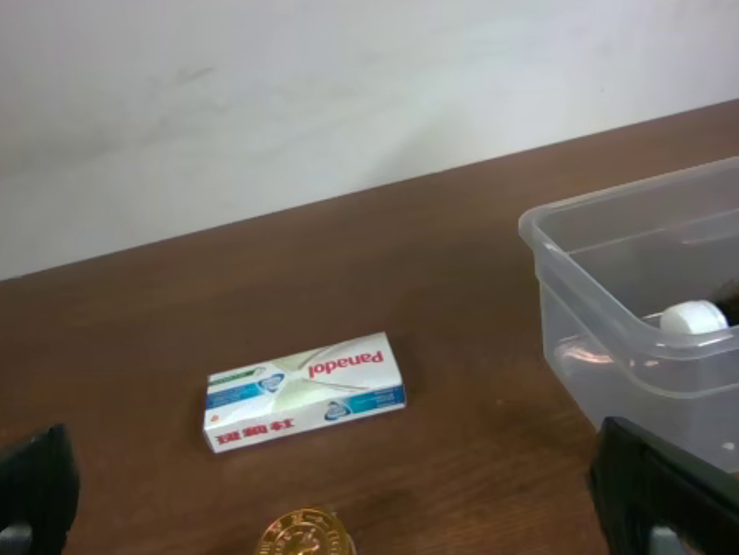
Prompt: The box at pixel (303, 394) - right of the hand or not? Return JSON.
Response: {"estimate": false}

Prompt: Distance from the jaw tips to the box along the approach axis, in cm? Return JSON.
Response: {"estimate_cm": 18.5}

